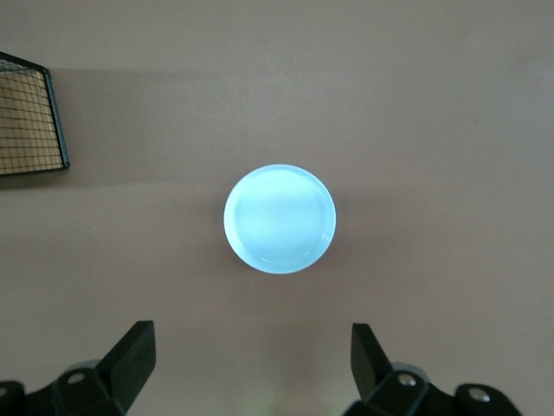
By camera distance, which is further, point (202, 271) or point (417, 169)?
point (202, 271)

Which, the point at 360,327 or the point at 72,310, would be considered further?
the point at 72,310

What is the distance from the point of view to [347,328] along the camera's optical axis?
61.7cm

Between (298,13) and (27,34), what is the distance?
41.3 centimetres

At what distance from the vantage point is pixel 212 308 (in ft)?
1.989

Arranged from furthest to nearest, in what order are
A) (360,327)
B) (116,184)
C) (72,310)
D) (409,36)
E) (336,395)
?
(336,395) > (72,310) > (116,184) > (409,36) > (360,327)

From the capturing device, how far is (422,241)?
1.903 feet

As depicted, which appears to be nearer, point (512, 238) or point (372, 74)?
point (372, 74)

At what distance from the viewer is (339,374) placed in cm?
63.8

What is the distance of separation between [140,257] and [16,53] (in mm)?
370

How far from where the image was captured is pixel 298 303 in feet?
1.986

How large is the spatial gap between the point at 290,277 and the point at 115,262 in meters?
0.309

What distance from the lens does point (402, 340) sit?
62.2cm

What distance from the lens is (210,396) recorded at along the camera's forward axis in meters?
0.647

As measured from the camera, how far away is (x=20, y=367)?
0.630 metres

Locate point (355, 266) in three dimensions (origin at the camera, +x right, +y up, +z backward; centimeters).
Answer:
(13.4, -10.1, -59.0)

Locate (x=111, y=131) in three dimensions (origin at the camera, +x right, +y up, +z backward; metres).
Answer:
(-0.271, 0.126, -0.538)

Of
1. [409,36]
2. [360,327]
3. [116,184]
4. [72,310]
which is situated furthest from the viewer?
[72,310]

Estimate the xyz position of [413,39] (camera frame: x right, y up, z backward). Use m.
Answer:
(0.206, 0.261, -0.510)

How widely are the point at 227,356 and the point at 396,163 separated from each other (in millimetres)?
463

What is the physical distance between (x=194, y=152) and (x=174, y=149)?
33 millimetres

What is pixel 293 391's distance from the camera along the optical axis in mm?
645

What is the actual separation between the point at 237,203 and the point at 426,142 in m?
0.325
